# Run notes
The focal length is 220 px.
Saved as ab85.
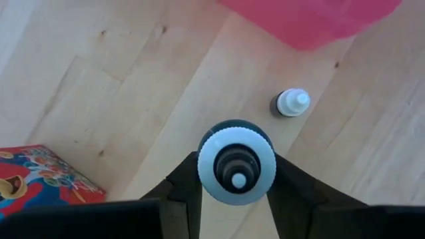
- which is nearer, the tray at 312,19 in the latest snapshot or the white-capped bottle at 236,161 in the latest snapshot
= white-capped bottle
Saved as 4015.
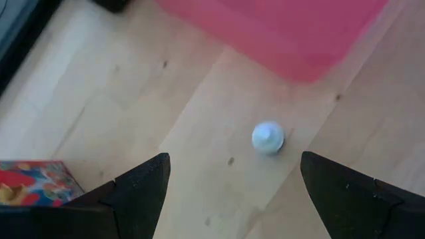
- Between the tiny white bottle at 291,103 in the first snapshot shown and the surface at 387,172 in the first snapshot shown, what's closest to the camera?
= tiny white bottle at 291,103 in the first snapshot shown
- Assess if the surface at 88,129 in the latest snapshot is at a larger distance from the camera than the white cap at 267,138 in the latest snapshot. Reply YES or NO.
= YES
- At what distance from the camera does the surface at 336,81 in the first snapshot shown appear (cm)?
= 16.6
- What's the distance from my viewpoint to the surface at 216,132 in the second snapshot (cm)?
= 16.5
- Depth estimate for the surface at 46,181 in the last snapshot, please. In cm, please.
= 17.1
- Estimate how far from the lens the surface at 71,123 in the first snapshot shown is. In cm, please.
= 17.6
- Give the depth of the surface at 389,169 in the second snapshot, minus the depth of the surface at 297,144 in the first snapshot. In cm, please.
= -3.9
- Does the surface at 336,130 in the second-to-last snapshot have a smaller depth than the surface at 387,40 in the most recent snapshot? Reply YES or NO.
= NO
